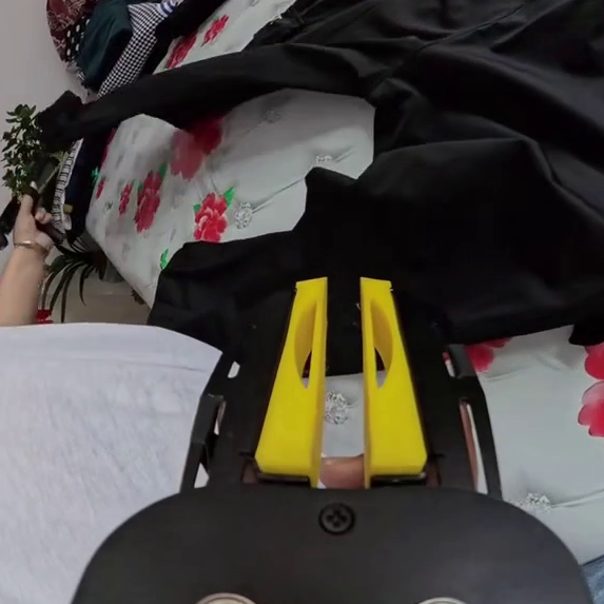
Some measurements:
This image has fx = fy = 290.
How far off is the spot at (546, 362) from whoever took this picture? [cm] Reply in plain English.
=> The camera is separated from the spot at (546, 362) by 13.8 cm.
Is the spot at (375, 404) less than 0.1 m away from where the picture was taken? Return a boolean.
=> true
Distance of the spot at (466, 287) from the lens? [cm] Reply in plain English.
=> The spot at (466, 287) appears at a camera distance of 15.5 cm.
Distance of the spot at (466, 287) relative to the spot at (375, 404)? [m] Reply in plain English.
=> Measured in 3D, the distance from the spot at (375, 404) to the spot at (466, 287) is 0.120 m.
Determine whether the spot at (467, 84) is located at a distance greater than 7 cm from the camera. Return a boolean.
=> true
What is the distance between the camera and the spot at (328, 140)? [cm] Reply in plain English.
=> Seen from the camera, the spot at (328, 140) lies at a depth of 23.3 cm.
